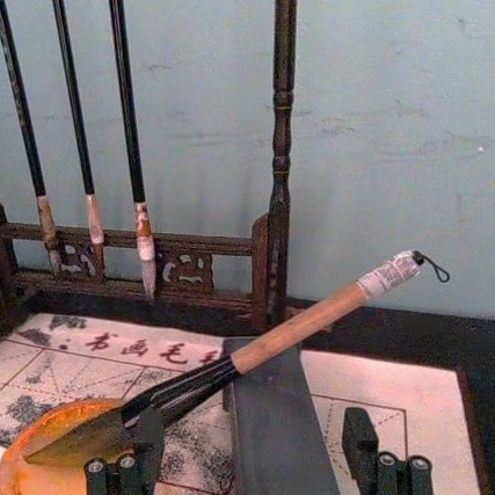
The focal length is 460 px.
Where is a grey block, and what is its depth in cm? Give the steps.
Location: (276, 435)
Opposite edges: (233, 453), (320, 428)
Apparent span = √((320 − 233)² + (453 − 428)²) = 91 px
Real span ≈ 4.5 cm
Distance = focal length × real span / apparent span = 460 × 4.5 / 91 = 22.7 cm
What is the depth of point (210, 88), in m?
0.406
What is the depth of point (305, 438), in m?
0.225
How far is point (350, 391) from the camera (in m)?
0.341
